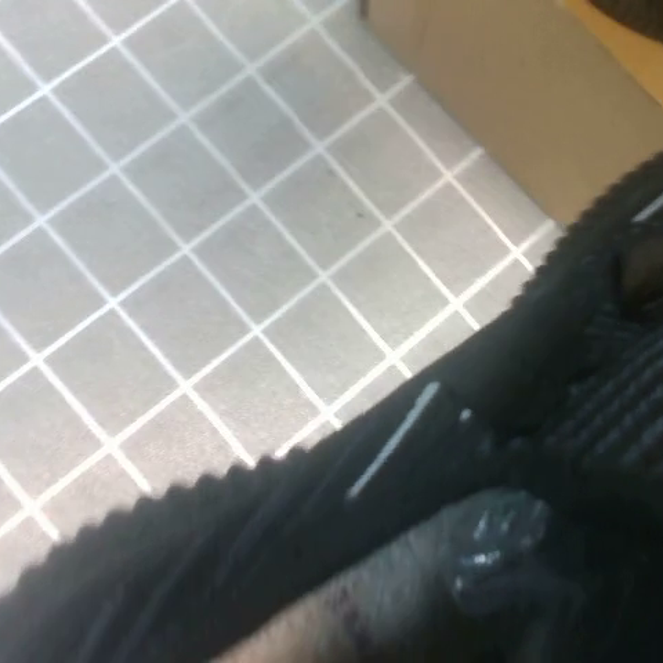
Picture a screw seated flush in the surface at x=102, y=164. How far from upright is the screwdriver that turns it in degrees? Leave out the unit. 0
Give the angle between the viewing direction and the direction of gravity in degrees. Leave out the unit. 12
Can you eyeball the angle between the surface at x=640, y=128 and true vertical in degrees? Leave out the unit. 5
